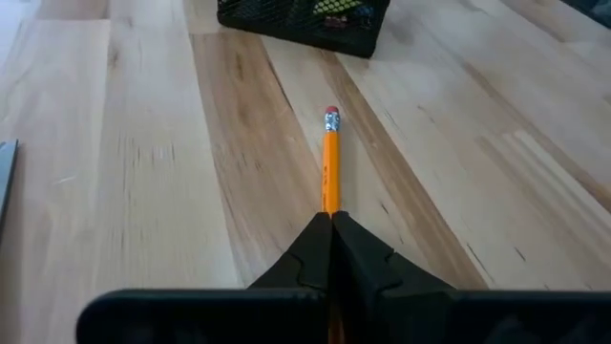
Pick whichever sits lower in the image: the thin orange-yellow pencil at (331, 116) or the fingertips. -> The fingertips
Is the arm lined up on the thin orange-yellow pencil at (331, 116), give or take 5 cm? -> Yes
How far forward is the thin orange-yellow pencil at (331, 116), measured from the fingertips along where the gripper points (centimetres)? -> 5.0 cm
